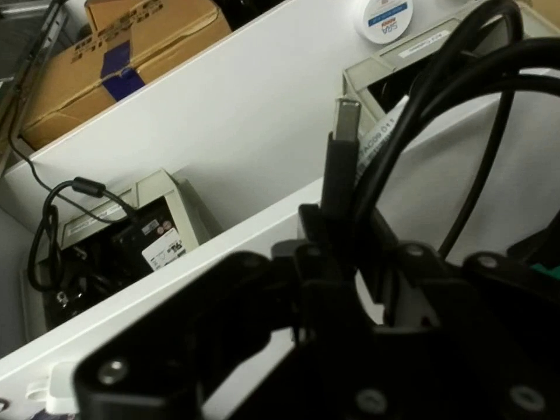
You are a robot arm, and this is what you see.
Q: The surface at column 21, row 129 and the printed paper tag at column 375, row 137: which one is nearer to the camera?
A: the printed paper tag at column 375, row 137
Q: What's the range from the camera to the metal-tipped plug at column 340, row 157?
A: Estimated at 6.0 inches.
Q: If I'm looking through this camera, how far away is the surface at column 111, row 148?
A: Looks like 20.4 inches.
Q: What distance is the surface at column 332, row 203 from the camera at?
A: 6.1 inches, roughly.
